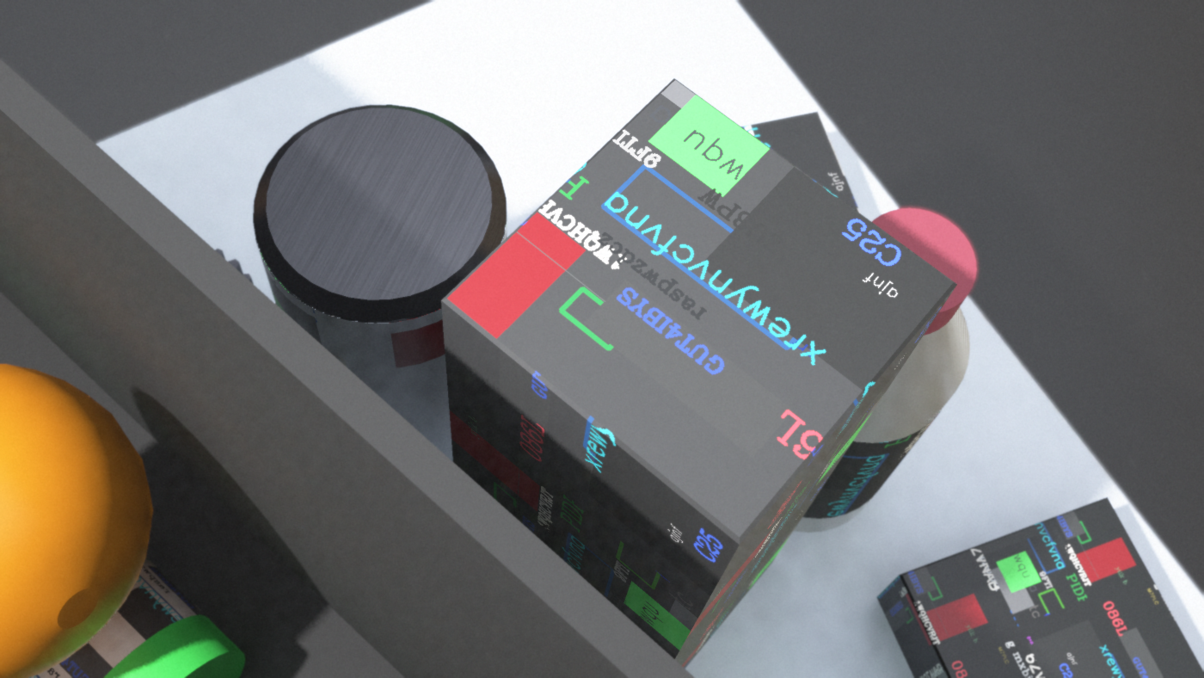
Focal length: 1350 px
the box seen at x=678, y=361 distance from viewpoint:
25.5 cm
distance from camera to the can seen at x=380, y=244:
34.6 cm
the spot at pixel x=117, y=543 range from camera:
32.5 cm
